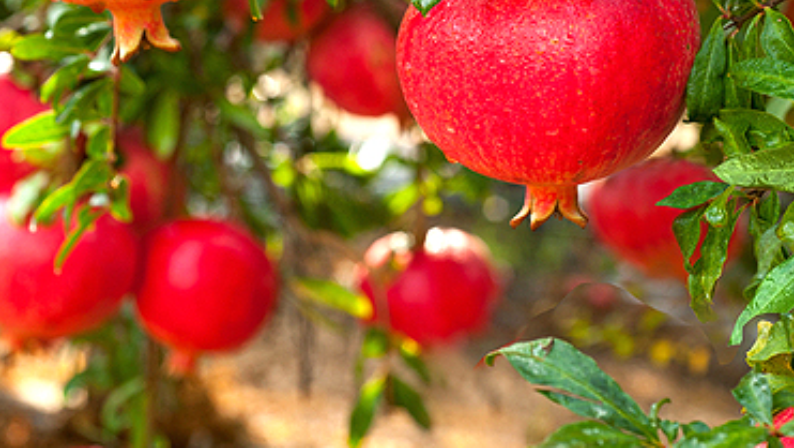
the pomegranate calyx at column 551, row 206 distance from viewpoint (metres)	0.437
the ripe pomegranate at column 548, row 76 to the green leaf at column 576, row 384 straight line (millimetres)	92
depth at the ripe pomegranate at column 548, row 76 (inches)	15.5
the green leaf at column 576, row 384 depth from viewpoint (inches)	15.3
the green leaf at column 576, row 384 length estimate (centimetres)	5.1
